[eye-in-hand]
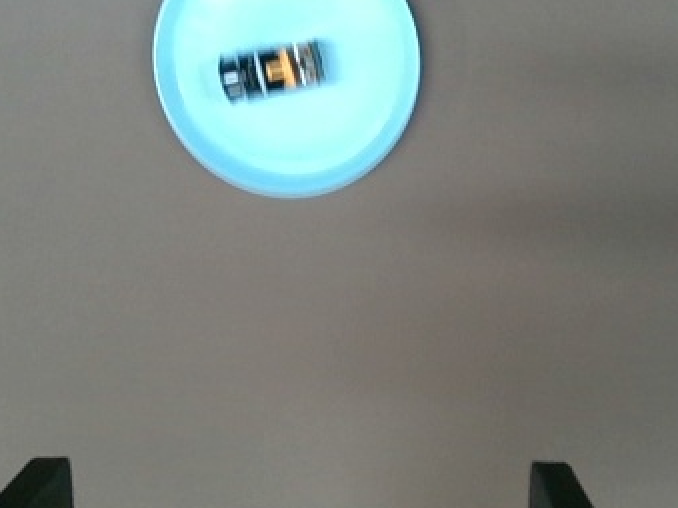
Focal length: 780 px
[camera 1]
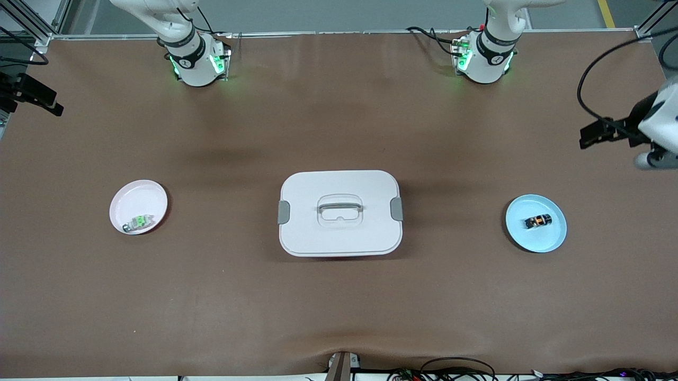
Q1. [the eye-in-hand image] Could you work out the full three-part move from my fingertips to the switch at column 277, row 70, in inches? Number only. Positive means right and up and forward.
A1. [-1.6, +4.9, +14.5]

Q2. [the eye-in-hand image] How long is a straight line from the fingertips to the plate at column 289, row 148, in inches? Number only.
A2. 16.4

